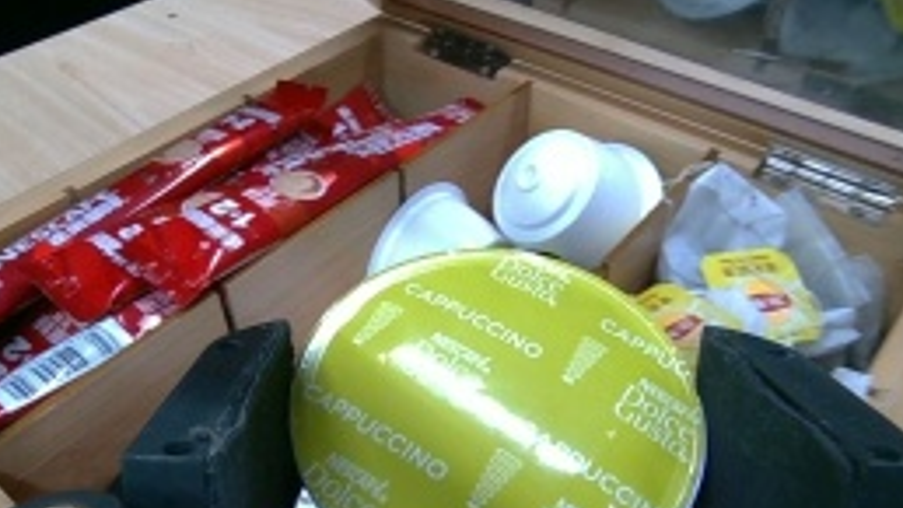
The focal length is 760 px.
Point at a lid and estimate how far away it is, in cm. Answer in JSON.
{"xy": [498, 432], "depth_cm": 8.3}
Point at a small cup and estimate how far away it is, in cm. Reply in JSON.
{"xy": [575, 183], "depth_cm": 22.2}
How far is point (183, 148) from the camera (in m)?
0.232
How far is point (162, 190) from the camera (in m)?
0.220
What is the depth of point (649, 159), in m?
0.250
